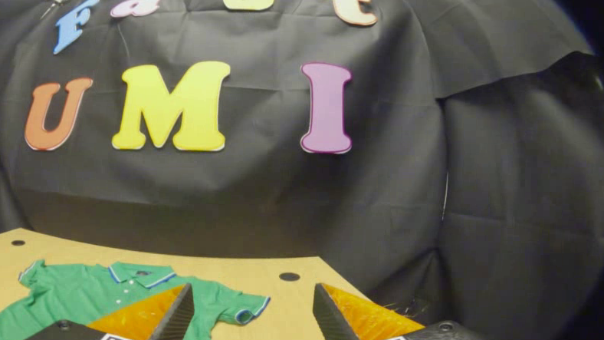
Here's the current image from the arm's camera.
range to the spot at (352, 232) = 71.6 cm.
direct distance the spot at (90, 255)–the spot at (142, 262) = 17.6 cm.
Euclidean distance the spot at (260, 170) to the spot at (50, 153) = 72.0 cm.
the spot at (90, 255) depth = 45.9 cm.
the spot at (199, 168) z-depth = 61.8 cm.
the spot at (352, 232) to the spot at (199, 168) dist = 49.1 cm.
